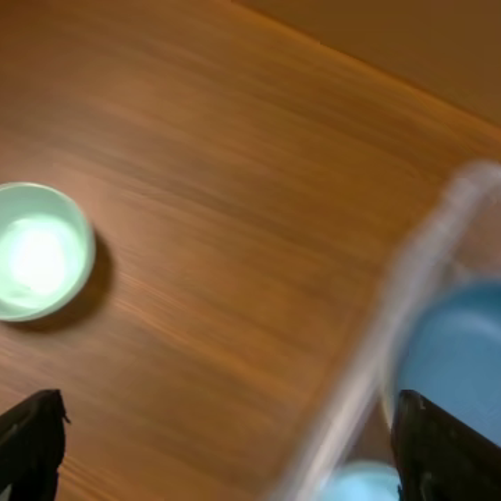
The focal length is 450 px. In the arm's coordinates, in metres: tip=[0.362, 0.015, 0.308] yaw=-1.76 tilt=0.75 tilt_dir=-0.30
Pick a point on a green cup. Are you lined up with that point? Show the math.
Green cup: at (18, 237)
Going straight down, the gripper lands at: (194, 391)
Offset right in the image ~ -0.169 m
Offset up in the image ~ 0.138 m
Image right, in the arm's axes = (cos(yaw), sin(yaw)) = (cos(-1.76), sin(-1.76)) = (-0.188, -0.982)
Image up, in the arm's axes = (-sin(yaw), cos(yaw)) = (0.982, -0.188)
Move = offset right * image right + offset up * image up = -0.169 * (-0.188, -0.982) + 0.138 * (0.982, -0.188) = (0.167, 0.140) m
Goal = tip + move = (0.362, 0.015) + (0.167, 0.140) = (0.529, 0.155) m
Distance to move = sqrt(0.167**2 + 0.140**2) = 0.218 m
Lined up (within 0.02 m)? 0.218 >= 0.02, so no
